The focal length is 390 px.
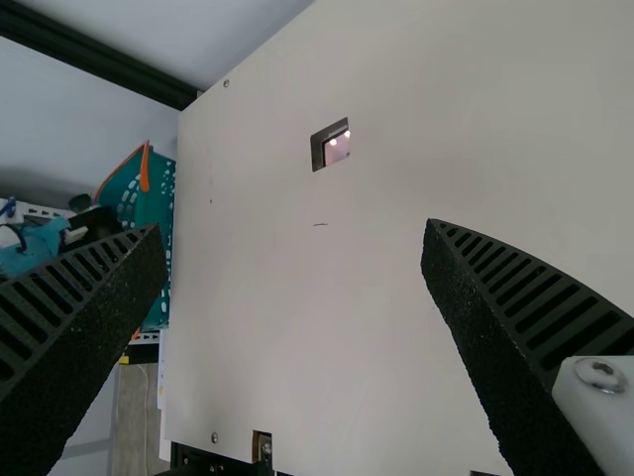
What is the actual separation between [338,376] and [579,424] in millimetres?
387

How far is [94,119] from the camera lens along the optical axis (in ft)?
2.922

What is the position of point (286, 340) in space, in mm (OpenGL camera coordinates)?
(-39, -128, -481)

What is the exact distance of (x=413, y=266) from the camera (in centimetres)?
37.7

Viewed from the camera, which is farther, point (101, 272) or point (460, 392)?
point (460, 392)

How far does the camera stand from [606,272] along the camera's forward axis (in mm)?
271

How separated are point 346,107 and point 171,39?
1.273ft

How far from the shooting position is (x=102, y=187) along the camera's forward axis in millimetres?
889

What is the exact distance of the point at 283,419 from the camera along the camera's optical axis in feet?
1.523

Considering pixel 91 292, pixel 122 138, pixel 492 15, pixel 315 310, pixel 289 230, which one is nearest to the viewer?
pixel 91 292

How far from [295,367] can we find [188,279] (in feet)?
0.963

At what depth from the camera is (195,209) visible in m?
0.682

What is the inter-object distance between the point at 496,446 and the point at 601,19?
341 millimetres

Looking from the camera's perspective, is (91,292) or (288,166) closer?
(91,292)

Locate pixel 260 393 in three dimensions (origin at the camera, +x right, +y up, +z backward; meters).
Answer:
(-0.075, -0.201, -0.500)

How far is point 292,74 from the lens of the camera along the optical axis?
54.7 centimetres

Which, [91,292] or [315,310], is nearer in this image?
[91,292]

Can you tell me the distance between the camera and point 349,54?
1.559 feet

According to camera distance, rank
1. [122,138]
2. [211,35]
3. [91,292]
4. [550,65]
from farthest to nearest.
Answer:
[122,138], [211,35], [550,65], [91,292]

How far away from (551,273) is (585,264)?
25.2 cm

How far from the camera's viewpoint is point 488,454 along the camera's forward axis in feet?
1.009

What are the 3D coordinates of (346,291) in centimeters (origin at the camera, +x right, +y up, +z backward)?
(3.1, -5.9, -42.8)

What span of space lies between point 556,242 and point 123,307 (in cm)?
30.7
